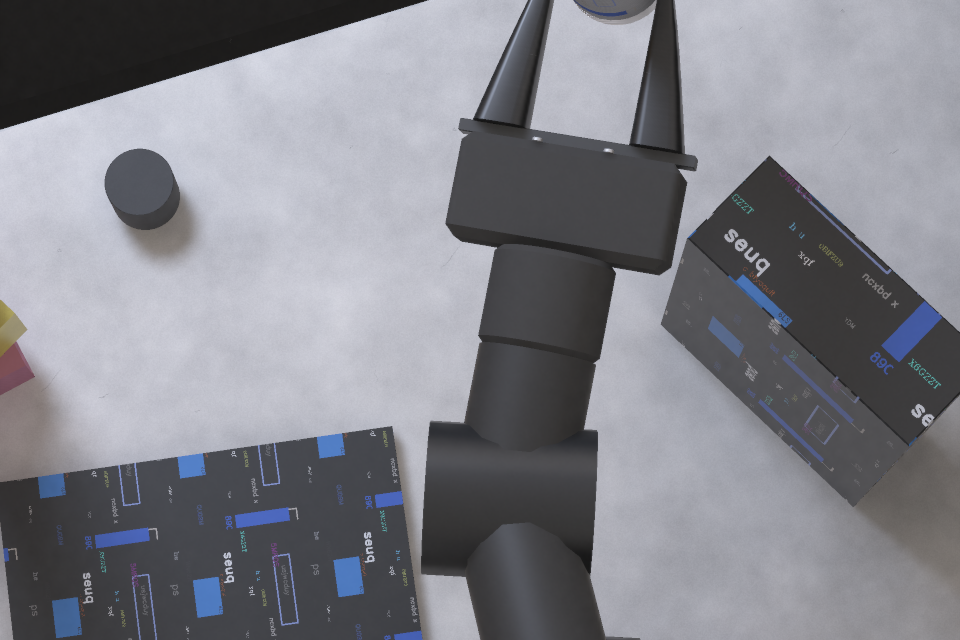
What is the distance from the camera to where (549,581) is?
126.0 centimetres

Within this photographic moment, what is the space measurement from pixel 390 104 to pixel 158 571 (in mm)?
301

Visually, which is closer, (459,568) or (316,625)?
(459,568)

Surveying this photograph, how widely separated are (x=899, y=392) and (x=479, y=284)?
0.31 metres

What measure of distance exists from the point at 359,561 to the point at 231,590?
73mm

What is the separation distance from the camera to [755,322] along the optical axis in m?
1.43

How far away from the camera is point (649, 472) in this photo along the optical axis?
1.59 metres

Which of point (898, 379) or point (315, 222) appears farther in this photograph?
point (315, 222)

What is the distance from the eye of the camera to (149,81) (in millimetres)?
2400

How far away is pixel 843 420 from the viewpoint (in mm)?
1444

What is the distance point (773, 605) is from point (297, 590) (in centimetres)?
26.5

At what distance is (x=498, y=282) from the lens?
51.14 inches

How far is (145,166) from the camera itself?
1591 mm

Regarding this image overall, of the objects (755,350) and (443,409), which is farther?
(443,409)

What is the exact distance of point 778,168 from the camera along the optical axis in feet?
4.62

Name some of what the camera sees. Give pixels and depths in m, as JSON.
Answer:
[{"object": "cylinder", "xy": [142, 189], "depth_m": 1.589}]

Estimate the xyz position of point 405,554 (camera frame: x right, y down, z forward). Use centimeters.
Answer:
(-4.1, 13.0, 156.7)

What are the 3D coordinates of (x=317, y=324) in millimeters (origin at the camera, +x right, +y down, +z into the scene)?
(-93, 3, 1608)
